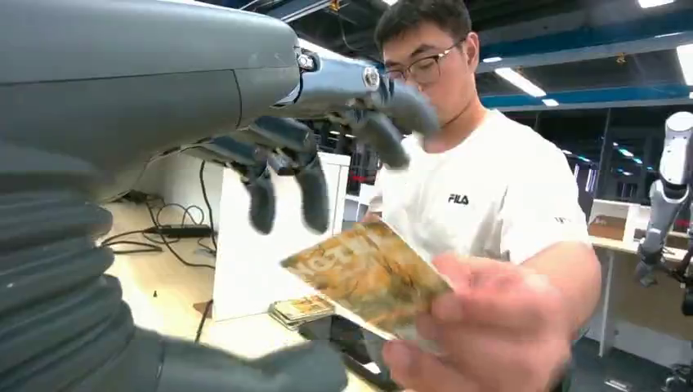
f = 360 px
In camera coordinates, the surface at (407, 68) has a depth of 610 millimeters.
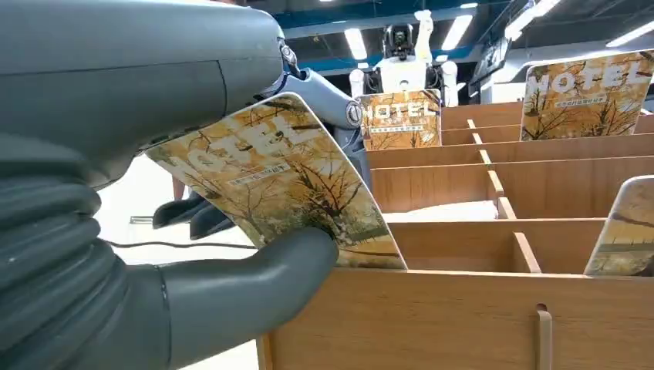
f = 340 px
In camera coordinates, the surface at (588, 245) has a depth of 125 millimeters.
